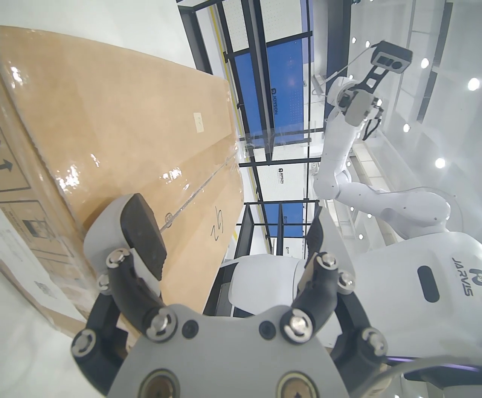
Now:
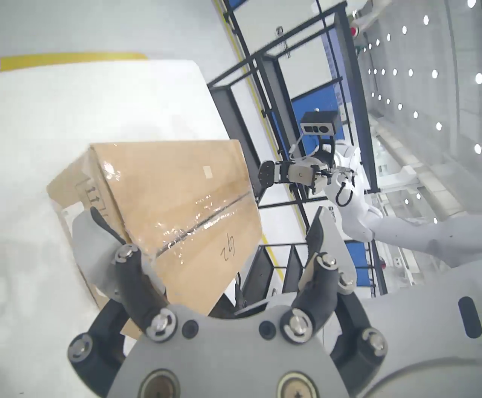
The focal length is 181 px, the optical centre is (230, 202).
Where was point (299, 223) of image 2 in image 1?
[252, 184]
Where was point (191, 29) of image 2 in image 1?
out of view
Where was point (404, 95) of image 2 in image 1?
[361, 66]
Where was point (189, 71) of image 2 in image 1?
out of view
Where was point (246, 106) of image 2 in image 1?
[208, 42]
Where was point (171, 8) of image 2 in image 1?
out of view
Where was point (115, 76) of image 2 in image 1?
out of view
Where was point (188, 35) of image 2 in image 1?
out of view
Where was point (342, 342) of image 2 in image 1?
on the gripper
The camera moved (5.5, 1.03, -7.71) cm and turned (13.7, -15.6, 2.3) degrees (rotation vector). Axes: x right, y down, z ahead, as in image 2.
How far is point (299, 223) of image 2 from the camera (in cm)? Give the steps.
In image 1: (252, 184)
Lens distortion: small
Corrected for the turn = (252, 184) rotated by (-13.7, 15.6, -2.3) degrees = (306, 226)
Parallax in x = 306 - 299 = 7 px, too small to triangulate
Depth ~ 337.3 cm
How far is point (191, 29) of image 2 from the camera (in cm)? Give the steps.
In image 1: out of view, so can't triangulate
Depth ~ 167.6 cm
